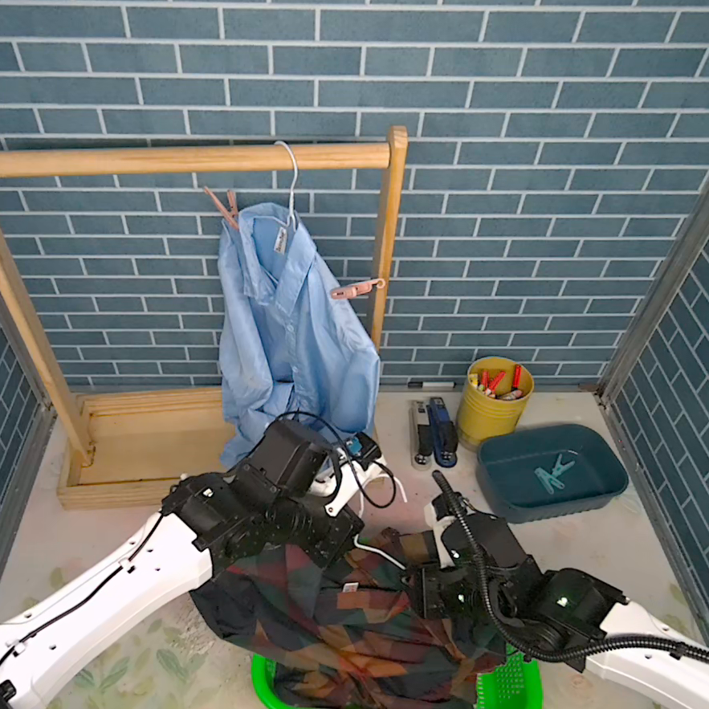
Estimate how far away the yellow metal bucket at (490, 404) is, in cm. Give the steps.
Actual size ≈ 18.2 cm
Edges: (471, 450), (509, 357)
Apparent size = √((509 − 471)² + (450 − 357)²) = 100 px
Focal length ≈ 590 px
Distance = focal length × actual size / apparent size = 590 × 18.2 / 100 = 107.4 cm
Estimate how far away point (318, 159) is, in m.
0.71
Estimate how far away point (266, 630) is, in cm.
73.4
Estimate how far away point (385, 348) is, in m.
1.19
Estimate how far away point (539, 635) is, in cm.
54.2
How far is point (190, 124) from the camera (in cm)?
86.6
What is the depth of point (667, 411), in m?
1.09
